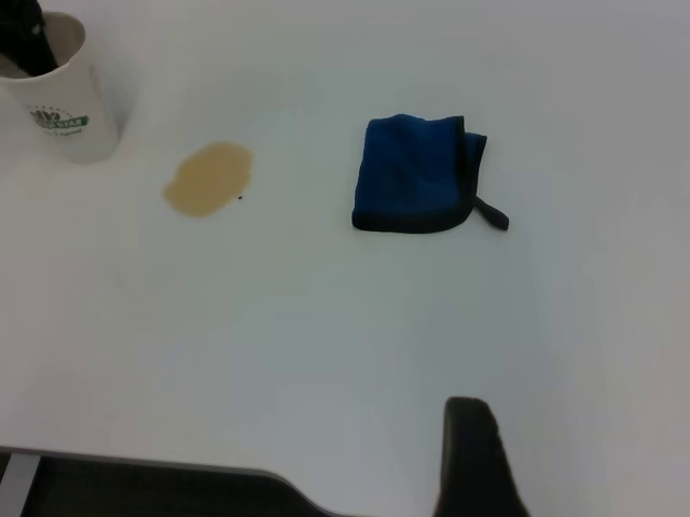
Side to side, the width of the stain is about 92 mm.
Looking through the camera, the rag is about 591 mm away.
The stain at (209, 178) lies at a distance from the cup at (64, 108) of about 137 mm.
